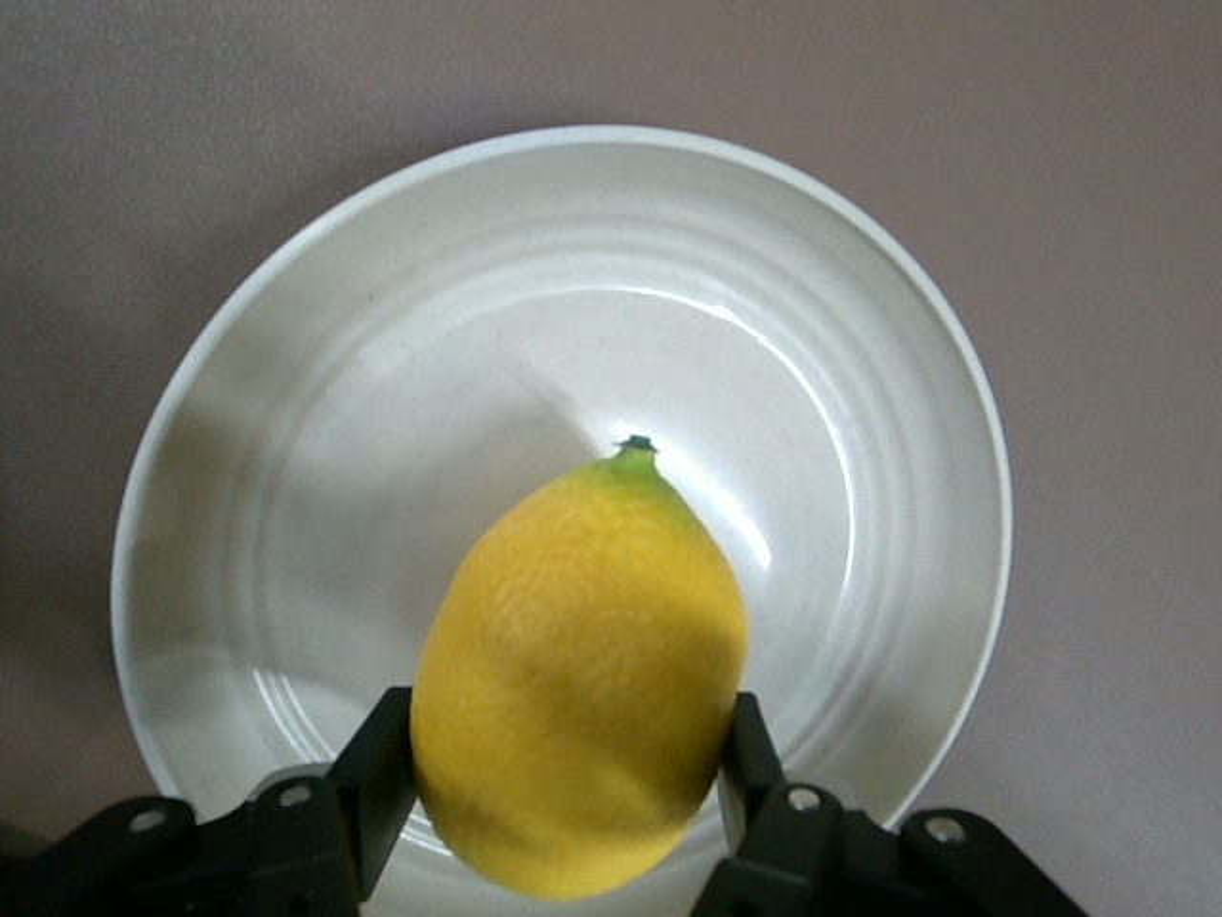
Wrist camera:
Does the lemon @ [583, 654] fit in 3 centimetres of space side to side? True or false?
false

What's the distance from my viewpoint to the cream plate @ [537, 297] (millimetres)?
The depth is 160 millimetres.

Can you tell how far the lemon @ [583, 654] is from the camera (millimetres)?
120 millimetres or so.

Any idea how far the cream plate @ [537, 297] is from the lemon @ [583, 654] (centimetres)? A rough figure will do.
My estimate is 8 centimetres.

